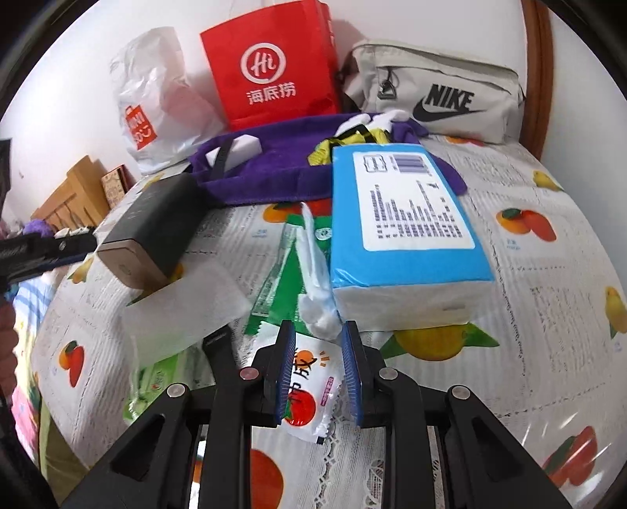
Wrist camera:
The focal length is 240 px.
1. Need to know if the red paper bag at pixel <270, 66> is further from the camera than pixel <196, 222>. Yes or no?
yes
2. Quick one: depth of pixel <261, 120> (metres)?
0.406m or so.
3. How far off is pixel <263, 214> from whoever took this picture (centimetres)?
That's 25.0cm.
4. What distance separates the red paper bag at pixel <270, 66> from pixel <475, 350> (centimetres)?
roughly 49.0cm
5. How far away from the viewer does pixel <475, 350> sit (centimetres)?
That's 12.7cm.
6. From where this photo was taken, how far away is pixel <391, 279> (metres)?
0.109m from the camera.
